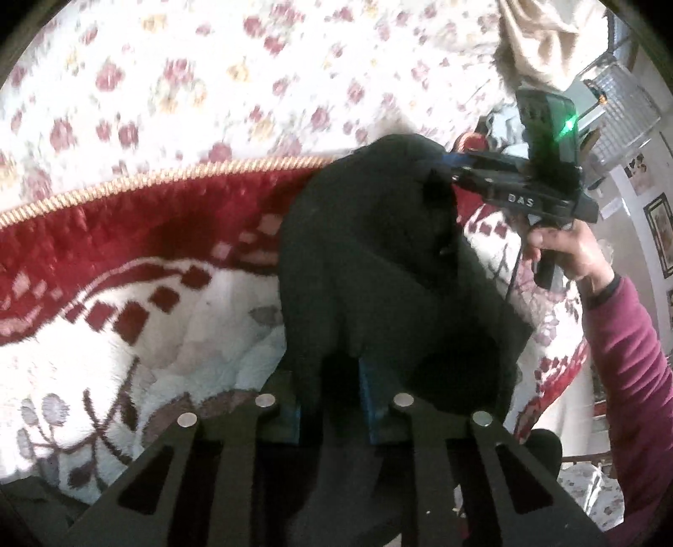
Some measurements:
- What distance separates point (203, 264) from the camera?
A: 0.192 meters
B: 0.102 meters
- A
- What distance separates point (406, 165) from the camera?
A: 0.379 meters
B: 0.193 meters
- B
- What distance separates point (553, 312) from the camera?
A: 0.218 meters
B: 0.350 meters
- B
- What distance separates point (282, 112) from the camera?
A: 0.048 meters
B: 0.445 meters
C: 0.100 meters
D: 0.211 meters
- D
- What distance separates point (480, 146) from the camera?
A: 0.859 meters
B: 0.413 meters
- B
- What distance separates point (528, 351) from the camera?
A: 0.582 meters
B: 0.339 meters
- B
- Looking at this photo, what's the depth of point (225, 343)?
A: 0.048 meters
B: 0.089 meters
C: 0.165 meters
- C
